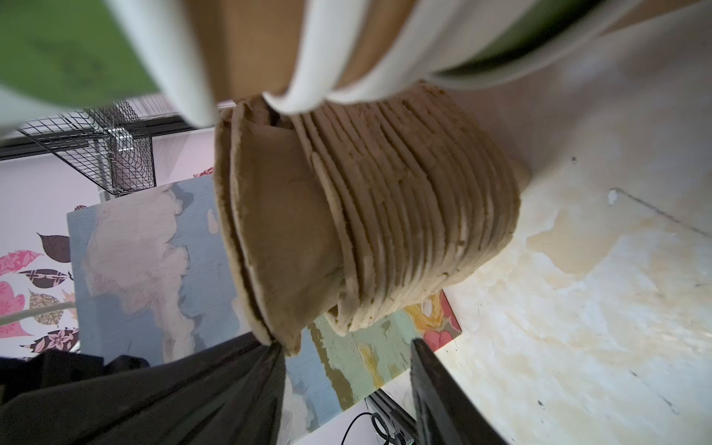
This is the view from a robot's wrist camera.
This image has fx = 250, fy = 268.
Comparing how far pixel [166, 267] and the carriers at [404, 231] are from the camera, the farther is pixel [166, 267].
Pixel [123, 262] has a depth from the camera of 7.3 inches.
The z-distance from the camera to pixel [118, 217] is 7.7 inches.
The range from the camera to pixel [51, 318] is 20.5 inches.
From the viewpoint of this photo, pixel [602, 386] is 5.3 inches away.
